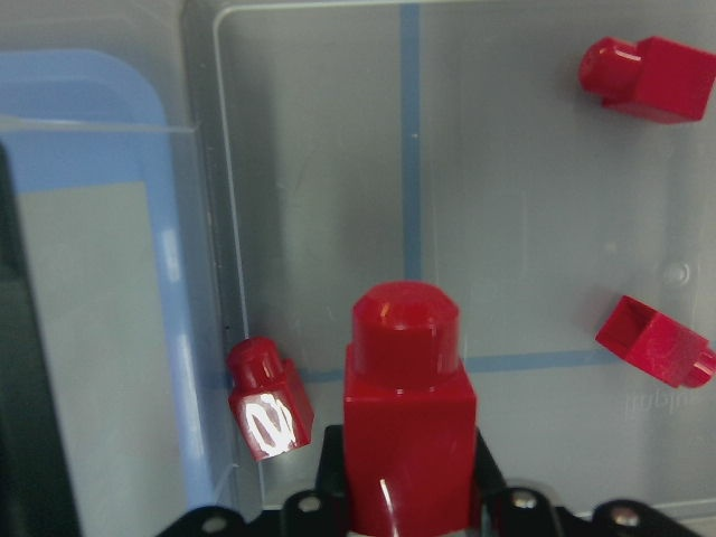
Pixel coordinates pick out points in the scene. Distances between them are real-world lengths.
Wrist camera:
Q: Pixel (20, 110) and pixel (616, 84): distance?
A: roughly 28.5 cm
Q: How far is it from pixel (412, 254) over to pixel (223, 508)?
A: roughly 19.3 cm
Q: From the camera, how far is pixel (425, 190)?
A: roughly 27.6 cm
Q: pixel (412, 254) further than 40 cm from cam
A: no
